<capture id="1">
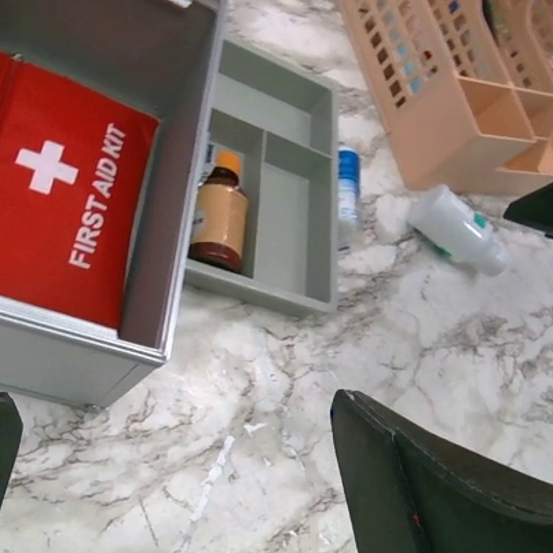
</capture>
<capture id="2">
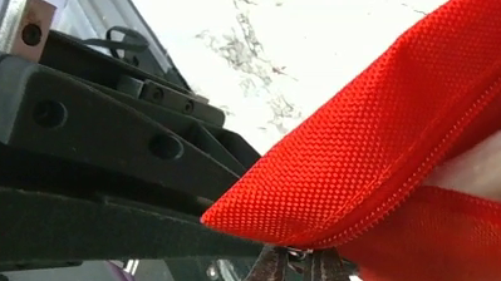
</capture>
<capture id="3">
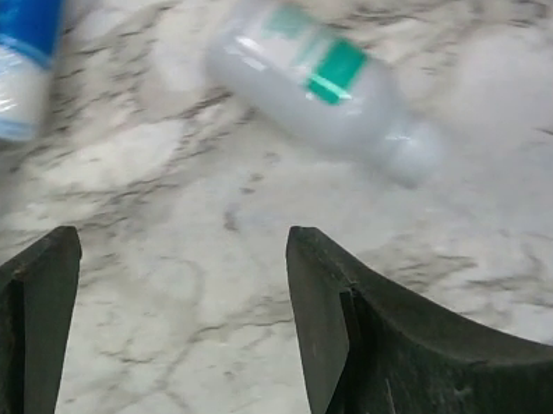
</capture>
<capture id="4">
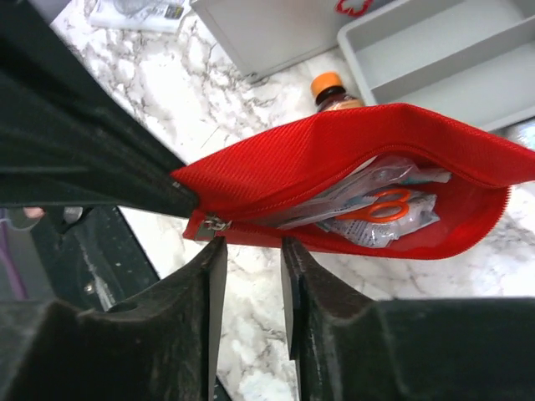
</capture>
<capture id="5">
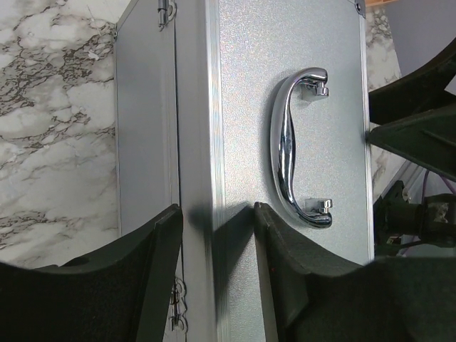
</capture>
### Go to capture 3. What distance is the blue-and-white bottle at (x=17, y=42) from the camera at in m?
0.237

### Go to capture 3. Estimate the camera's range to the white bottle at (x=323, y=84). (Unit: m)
0.205

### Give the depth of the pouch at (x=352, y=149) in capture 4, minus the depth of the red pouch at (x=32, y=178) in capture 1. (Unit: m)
-0.200

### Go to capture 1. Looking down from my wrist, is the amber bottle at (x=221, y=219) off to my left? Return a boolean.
False

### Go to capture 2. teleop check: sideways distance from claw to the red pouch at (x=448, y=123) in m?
right 0.038

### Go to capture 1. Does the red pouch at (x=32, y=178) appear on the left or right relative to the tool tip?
left

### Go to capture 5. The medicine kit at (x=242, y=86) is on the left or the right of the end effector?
right

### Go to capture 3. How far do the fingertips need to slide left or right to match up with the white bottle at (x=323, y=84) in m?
right 0.051

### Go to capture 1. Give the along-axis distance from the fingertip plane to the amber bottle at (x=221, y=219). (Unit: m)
0.219

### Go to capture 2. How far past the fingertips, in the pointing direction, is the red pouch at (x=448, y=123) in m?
0.011

